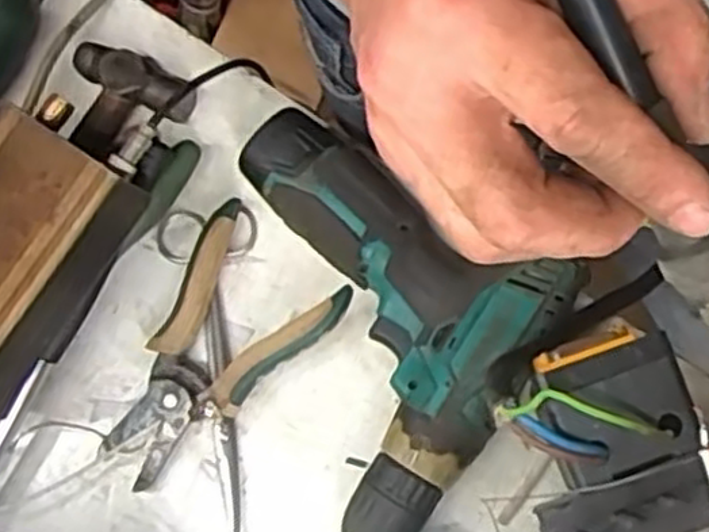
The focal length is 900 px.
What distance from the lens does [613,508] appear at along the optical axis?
1.071 ft

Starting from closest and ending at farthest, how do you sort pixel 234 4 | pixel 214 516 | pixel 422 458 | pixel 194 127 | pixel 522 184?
pixel 522 184, pixel 422 458, pixel 214 516, pixel 194 127, pixel 234 4

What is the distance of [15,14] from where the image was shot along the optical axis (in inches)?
22.05

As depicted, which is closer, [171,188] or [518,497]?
[518,497]

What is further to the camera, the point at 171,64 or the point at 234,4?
the point at 234,4

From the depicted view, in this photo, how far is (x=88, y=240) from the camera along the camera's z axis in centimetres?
48.1

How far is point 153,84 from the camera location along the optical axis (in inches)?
21.42

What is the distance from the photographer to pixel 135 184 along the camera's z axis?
0.499 metres

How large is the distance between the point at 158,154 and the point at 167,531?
0.676 feet

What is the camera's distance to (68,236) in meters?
0.473

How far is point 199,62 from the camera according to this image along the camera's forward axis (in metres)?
0.571

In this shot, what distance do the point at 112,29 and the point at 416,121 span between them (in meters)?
0.406

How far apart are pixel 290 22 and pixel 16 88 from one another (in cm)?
42.0

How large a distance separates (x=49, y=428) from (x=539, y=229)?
39.2 centimetres

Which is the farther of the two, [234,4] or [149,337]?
[234,4]

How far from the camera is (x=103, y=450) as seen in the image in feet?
1.690

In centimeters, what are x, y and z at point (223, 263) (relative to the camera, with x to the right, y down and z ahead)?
(-7.4, -0.1, 53.1)

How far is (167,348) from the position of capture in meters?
0.511

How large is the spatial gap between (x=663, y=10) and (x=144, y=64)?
0.387 metres

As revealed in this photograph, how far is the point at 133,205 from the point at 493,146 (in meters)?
0.312

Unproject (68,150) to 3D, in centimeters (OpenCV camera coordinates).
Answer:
(-14.3, -5.8, 48.0)

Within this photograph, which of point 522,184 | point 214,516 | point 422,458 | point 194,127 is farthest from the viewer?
point 194,127

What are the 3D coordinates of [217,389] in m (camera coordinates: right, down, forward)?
(-0.073, 0.067, 0.498)
